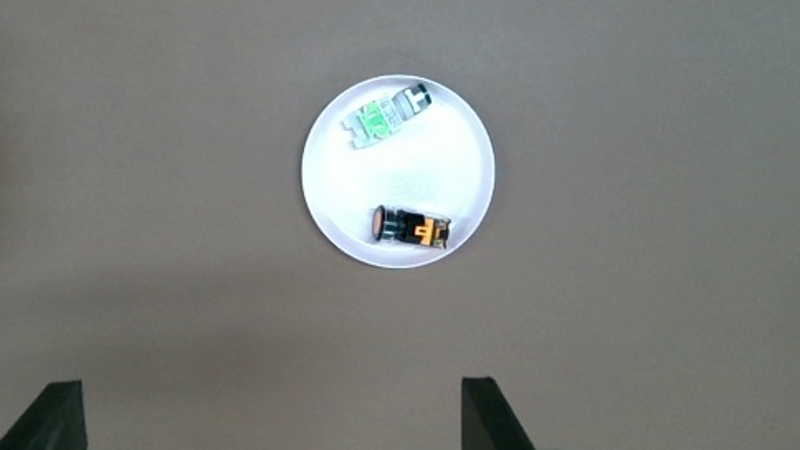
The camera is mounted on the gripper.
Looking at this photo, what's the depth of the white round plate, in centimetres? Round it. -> Depth: 63 centimetres.
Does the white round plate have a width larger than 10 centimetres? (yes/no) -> Yes
